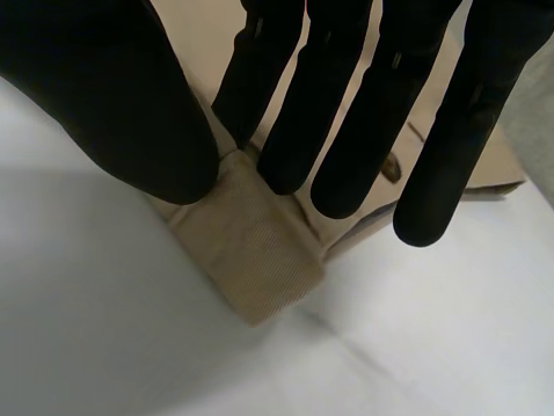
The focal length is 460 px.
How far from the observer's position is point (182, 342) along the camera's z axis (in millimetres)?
119

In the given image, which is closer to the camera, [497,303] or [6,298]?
[6,298]

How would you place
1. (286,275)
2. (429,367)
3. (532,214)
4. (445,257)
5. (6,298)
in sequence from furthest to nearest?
(532,214) > (445,257) > (429,367) > (286,275) > (6,298)

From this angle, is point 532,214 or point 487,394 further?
point 532,214

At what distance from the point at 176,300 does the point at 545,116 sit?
1.934ft

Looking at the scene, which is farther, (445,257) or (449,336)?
(445,257)

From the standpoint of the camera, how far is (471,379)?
0.19 metres

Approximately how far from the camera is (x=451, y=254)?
0.26m

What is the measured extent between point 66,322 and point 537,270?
362mm

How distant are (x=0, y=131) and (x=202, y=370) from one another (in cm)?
8.6

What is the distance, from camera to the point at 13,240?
110 millimetres

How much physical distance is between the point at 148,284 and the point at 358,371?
0.252 feet

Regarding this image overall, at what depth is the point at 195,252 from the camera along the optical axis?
0.14 metres

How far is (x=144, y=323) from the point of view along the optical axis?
116 millimetres

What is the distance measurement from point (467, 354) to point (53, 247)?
17.6 centimetres

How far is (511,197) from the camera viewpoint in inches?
18.82

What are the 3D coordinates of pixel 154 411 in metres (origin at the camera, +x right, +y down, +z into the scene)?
(-0.029, 0.048, 0.104)

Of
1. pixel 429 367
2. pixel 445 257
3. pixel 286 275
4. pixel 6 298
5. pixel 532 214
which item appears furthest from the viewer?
pixel 532 214

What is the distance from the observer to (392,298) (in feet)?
0.63

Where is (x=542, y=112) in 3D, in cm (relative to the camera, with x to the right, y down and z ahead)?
(33.1, -11.8, 57.1)

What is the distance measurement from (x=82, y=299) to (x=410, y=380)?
0.12 metres

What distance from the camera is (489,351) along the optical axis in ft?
0.71

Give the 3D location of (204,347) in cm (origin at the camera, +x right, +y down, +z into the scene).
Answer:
(-2.0, 3.8, 12.2)
